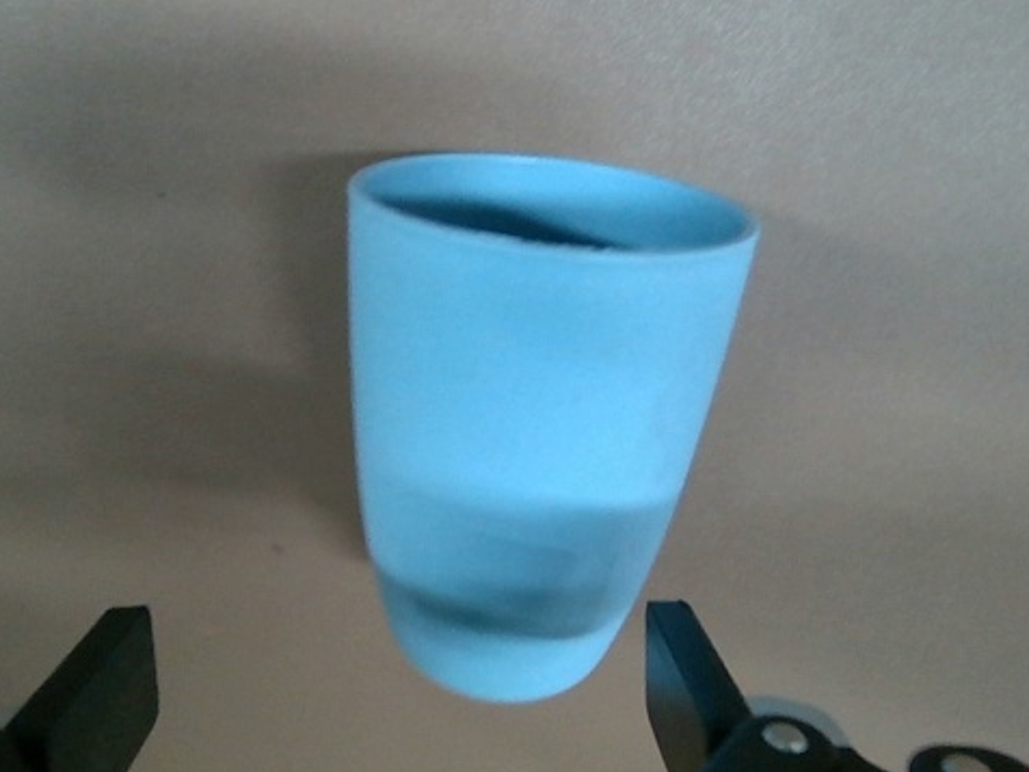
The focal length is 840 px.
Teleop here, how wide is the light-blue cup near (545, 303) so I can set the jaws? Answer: 72mm
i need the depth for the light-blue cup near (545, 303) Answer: 144mm
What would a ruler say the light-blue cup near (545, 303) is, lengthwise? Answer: 120mm
